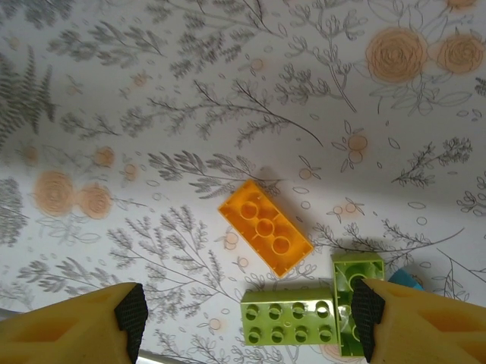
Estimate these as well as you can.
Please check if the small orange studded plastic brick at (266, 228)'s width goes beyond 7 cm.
No
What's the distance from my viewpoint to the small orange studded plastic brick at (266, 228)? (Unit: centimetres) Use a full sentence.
The distance from the camera to the small orange studded plastic brick at (266, 228) is 20.3 cm.
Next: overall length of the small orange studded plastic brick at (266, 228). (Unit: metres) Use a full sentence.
The estimate for the length of the small orange studded plastic brick at (266, 228) is 0.064 m.
